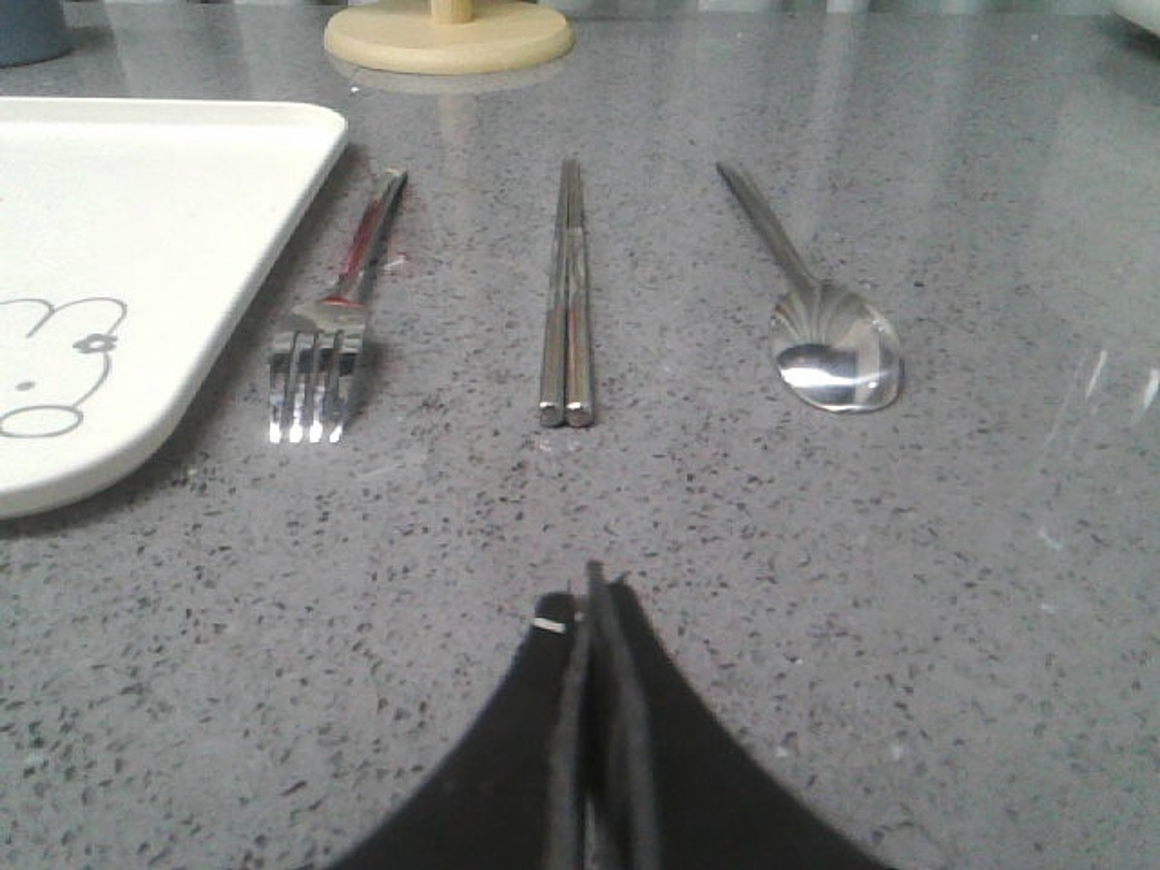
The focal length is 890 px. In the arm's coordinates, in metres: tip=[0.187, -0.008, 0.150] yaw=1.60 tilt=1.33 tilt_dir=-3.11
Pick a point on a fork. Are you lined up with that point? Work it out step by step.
Fork: pixel (336, 336)
Going straight down, the gripper lands at: (607, 846)
Offset right in the picture ≈ -0.069 m
Offset up in the picture ≈ 0.135 m
Picture right, in the arm's axes = (cos(yaw), sin(yaw)) = (cos(1.60), sin(1.60)) = (-0.029, 1.000)
Picture up, in the arm's axes = (-sin(yaw), cos(yaw)) = (-1.000, -0.029)
Move = offset right · picture right + offset up · picture up = -0.069 · (-0.029, 1.000) + 0.135 · (-1.000, -0.029) = (-0.133, -0.073) m
Goal = tip + move = (0.187, -0.008) + (-0.133, -0.073) = (0.054, -0.081) m
Length of the move = √((-0.133)² + (-0.073)²) = 0.152 m
Lined up (within 0.02 m)? 0.152 ≥ 0.02, so no
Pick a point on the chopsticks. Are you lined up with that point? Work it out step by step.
Chopsticks: pixel (568, 299)
Going straight down, the gripper lands at: (607, 846)
Offset right in the picture ≈ -0.006 m
Offset up in the picture ≈ 0.174 m
Picture right, in the arm's axes = (cos(yaw), sin(yaw)) = (cos(1.60), sin(1.60)) = (-0.029, 1.000)
Picture up, in the arm's axes = (-sin(yaw), cos(yaw)) = (-1.000, -0.029)
Move = offset right · picture right + offset up · picture up = -0.006 · (-0.029, 1.000) + 0.174 · (-1.000, -0.029) = (-0.174, -0.011) m
Goal = tip + move = (0.187, -0.008) + (-0.174, -0.011) = (0.013, -0.019) m
Length of the move = √((-0.174)² + (-0.011)²) = 0.174 m
Lined up (within 0.02 m)? 0.174 ≥ 0.02, so no
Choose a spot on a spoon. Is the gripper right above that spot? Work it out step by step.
Spoon: pixel (816, 307)
Going straight down, the gripper lands at: (607, 846)
Offset right in the picture ≈ 0.071 m
Offset up in the picture ≈ 0.173 m
Picture right, in the arm's axes = (cos(yaw), sin(yaw)) = (cos(1.60), sin(1.60)) = (-0.029, 1.000)
Picture up, in the arm's axes = (-sin(yaw), cos(yaw)) = (-1.000, -0.029)
Move = offset right · picture right + offset up · picture up = 0.071 · (-0.029, 1.000) + 0.173 · (-1.000, -0.029) = (-0.175, 0.066) m
Goal = tip + move = (0.187, -0.008) + (-0.175, 0.066) = (0.012, 0.058) m
Length of the move = √((-0.175)² + 0.066²) = 0.187 m
Lined up (within 0.02 m)? 0.187 ≥ 0.02, so no
